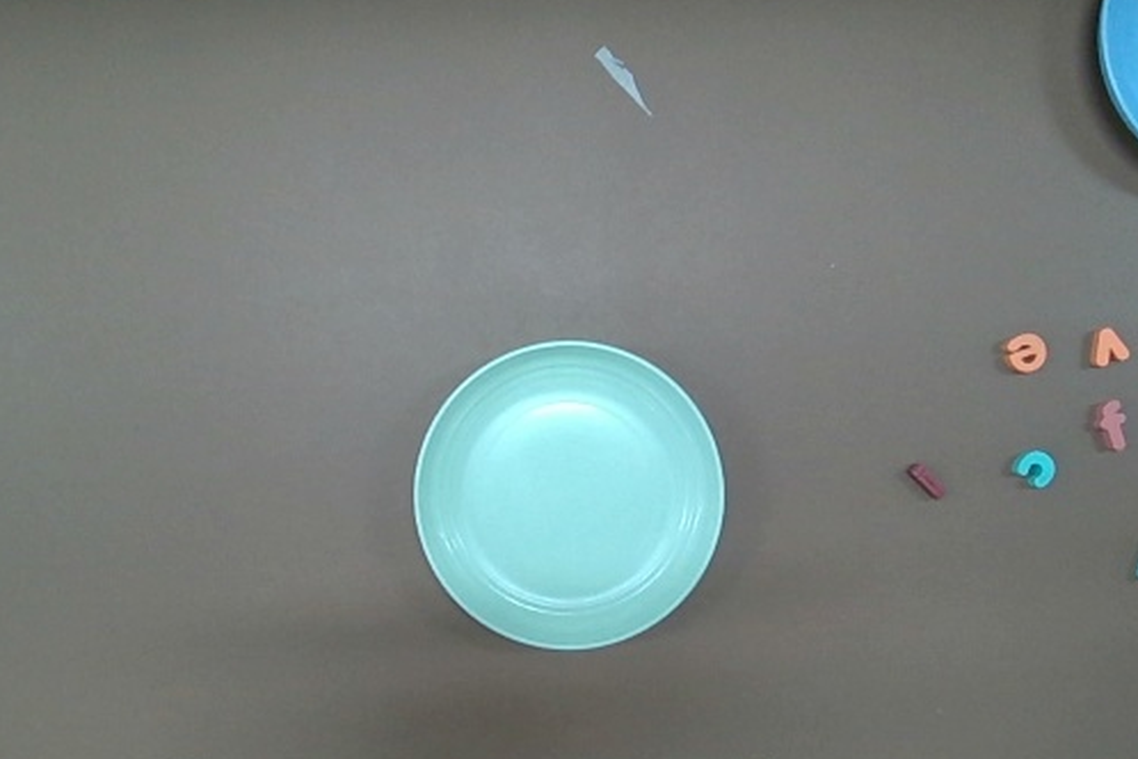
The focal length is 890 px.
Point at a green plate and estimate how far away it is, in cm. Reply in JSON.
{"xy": [572, 497], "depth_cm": 58.5}
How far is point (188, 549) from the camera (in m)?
0.590
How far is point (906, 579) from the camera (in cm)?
59.5
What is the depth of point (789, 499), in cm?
59.1
